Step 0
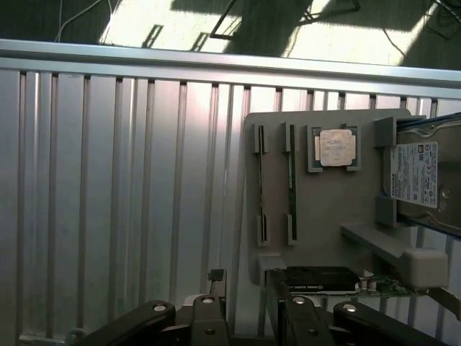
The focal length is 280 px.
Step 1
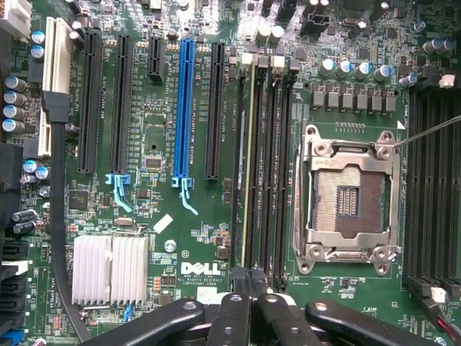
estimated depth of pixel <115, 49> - 18.9cm
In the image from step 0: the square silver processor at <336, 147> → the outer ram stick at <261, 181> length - 9.8cm
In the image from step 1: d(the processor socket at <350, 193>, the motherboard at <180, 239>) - 12.2cm
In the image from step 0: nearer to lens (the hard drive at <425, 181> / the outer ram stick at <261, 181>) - The hard drive
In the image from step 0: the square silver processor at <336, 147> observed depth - 33.8cm
